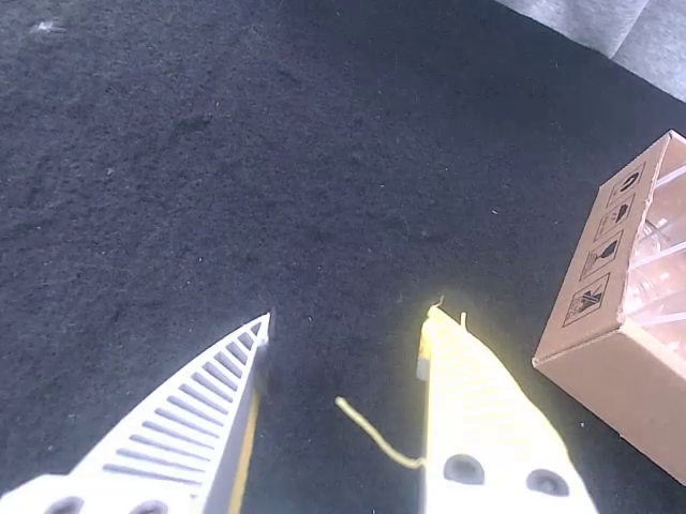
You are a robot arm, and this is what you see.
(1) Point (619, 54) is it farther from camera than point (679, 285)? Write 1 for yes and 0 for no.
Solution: 1
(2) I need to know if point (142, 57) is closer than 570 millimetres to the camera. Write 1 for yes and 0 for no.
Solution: 1
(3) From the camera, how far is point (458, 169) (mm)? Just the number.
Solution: 275
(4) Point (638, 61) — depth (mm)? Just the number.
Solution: 397
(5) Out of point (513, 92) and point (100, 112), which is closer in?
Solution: point (100, 112)
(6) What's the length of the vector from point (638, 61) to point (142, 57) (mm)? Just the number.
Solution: 381
